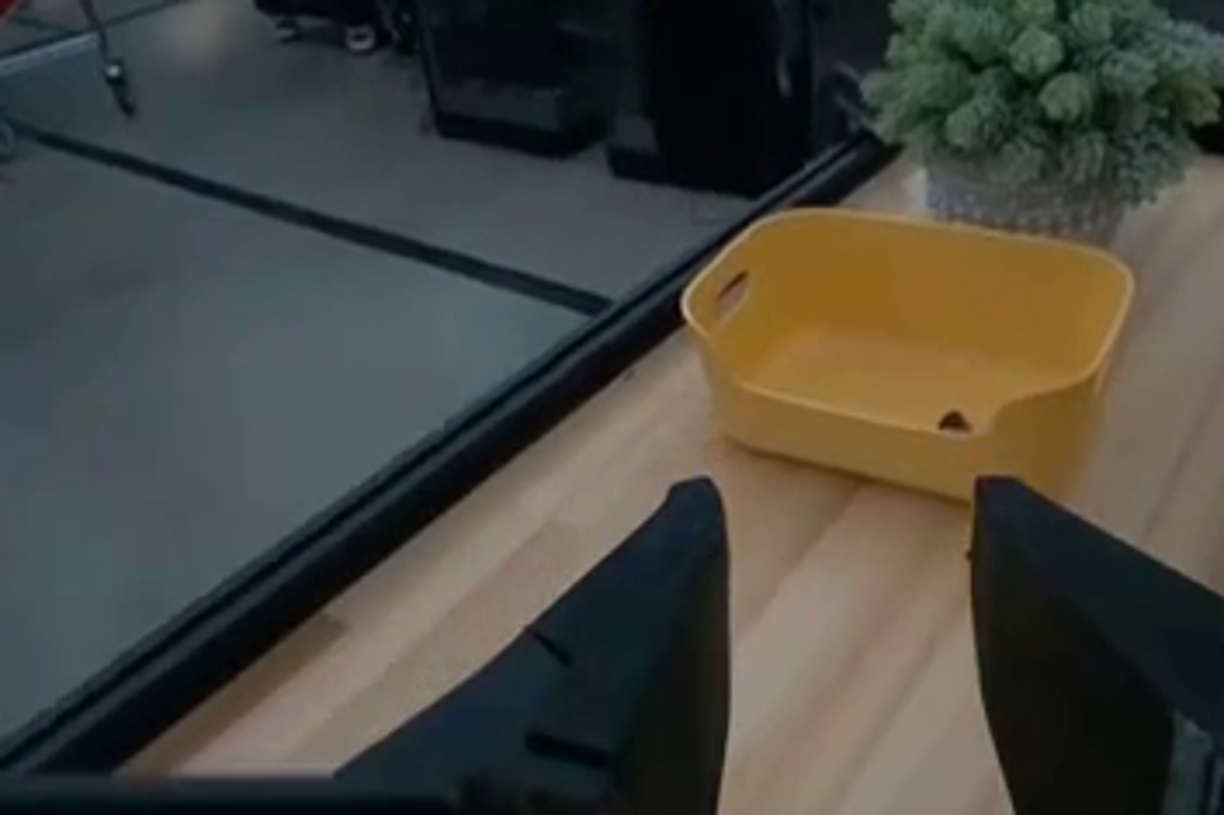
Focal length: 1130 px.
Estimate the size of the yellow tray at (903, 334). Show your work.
True size ≈ 15.2 cm
Edge pixels: (685, 305), (1100, 388)
Apparent size = √((1100 − 685)² + (388 − 305)²) = 423 px
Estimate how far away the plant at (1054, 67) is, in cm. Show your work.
True size ≈ 14.3 cm
Edge pixels: (891, 19), (1213, 114)
Apparent size = √((1213 − 891)² + (114 − 19)²) = 336 px
Depth = focal length × true size / apparent size = 1130 × 14.3 / 336 = 48.1 cm
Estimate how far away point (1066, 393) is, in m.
0.357
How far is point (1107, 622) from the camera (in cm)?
7.4
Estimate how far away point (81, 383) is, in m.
2.184
